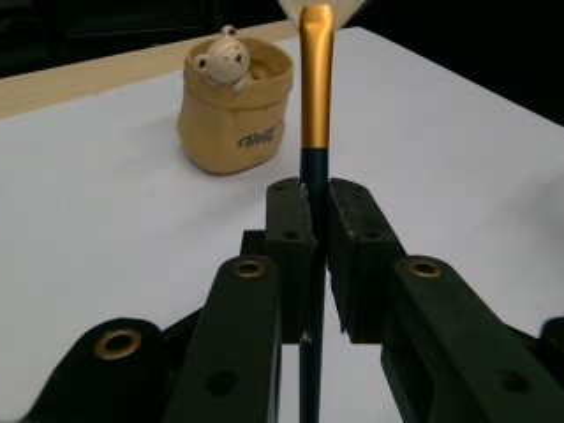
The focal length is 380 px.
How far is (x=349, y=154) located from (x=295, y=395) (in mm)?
213

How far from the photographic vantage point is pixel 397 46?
1.728 ft

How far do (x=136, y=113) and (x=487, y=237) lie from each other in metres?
0.309

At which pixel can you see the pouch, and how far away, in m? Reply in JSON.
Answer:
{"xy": [235, 110], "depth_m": 0.257}

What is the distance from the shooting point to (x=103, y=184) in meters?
0.274

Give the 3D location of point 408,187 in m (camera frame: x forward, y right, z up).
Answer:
(0.320, 0.106, 0.020)

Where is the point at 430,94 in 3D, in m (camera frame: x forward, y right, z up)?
(0.445, 0.175, 0.138)

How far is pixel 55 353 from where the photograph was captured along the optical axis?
0.191 m

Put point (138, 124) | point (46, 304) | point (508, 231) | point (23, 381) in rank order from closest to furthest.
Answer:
point (23, 381), point (46, 304), point (508, 231), point (138, 124)

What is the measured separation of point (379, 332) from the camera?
0.268 ft

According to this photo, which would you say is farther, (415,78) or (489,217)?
(415,78)

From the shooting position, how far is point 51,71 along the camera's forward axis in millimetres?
404

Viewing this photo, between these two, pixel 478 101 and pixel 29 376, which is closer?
pixel 29 376

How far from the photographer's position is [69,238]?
0.239m

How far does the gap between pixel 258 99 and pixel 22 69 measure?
1.666 meters

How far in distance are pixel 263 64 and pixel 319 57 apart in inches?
9.03

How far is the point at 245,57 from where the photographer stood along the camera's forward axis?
23.3cm

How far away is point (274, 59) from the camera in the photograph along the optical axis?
0.960 ft
